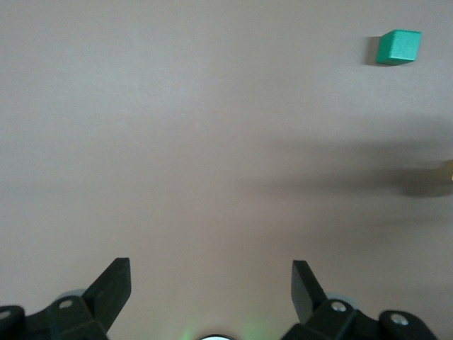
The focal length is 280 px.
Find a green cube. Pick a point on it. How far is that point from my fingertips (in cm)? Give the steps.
Where the fingertips would meet: at (211, 276), depth ~ 16.4 cm
Green cube: at (398, 45), depth ~ 48.9 cm
Forward = object depth - fingertip depth = 48.9 - 16.4 = 32.5 cm
Right of the fingertips ~ 31.7 cm
Down from the fingertips ~ -29.1 cm
Total distance = sqrt(forward**2 + right**2 + down**2) = sqrt(32.5**2 + 31.7**2 + (-29.1)**2) = 53.9 cm
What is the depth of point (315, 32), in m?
0.532
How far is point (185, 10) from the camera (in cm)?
52.7
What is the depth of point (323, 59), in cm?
54.2
